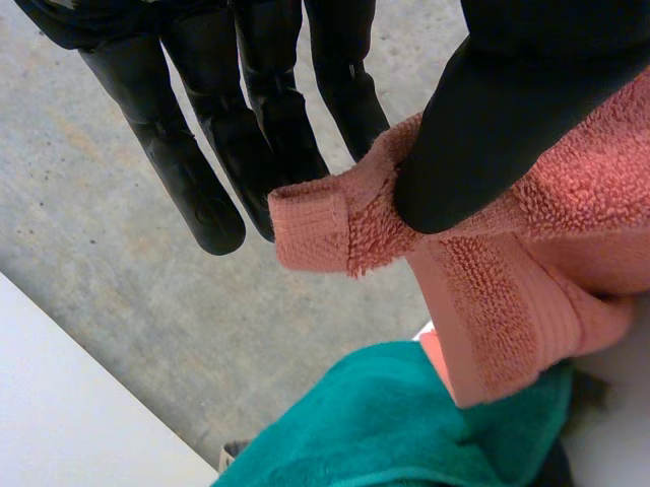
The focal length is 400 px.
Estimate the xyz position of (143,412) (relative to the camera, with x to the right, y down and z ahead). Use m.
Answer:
(-0.276, 0.251, 0.599)

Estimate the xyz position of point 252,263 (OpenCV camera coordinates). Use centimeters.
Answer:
(-11.7, 2.6, 63.3)

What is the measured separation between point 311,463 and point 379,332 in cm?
42.8

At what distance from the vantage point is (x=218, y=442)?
631 millimetres

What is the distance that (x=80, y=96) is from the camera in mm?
607

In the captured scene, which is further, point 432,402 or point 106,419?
point 106,419

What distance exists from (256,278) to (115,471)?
31.6 cm

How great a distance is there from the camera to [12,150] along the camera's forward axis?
59.8 centimetres

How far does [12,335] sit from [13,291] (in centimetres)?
7.0

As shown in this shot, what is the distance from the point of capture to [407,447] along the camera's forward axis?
24.2 centimetres

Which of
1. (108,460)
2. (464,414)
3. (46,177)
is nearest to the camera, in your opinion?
(464,414)

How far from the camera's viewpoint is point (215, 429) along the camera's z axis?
0.63 m

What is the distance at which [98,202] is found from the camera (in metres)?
0.61

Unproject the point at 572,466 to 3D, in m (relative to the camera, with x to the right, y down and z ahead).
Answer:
(0.167, 0.149, 0.267)

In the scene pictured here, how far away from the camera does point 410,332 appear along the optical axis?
0.66 m

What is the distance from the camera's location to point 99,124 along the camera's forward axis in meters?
0.61

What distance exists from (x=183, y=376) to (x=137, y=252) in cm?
20.8

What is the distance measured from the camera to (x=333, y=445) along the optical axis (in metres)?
0.25

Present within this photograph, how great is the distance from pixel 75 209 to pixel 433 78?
607 mm

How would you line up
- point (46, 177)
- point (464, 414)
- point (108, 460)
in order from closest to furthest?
point (464, 414), point (108, 460), point (46, 177)

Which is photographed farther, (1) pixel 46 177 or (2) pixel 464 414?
(1) pixel 46 177

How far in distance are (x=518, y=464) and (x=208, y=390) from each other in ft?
1.63
